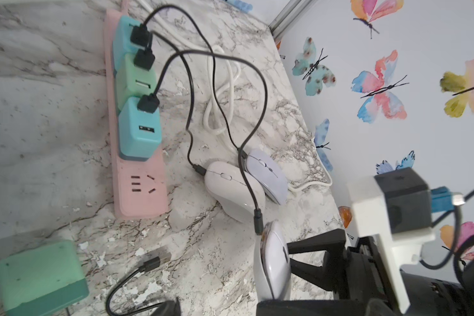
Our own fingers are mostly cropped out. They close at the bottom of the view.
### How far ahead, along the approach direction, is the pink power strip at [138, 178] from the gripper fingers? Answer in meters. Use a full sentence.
Depth-wise, along the approach, the pink power strip at [138, 178] lies in front of the fingers by 0.136 meters.

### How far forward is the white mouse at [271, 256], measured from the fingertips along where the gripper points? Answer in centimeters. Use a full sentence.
The white mouse at [271, 256] lies ahead of the gripper tips, along the gripper axis, by 6.2 centimeters.

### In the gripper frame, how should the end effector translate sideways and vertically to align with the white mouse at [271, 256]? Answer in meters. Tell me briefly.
Shift 0.002 meters right and 0.031 meters down.

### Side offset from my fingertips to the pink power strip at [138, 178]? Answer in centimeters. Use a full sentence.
The side-to-side move that centers the gripper on the pink power strip at [138, 178] is 13.2 centimeters left.

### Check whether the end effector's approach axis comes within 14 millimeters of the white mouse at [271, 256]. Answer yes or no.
No

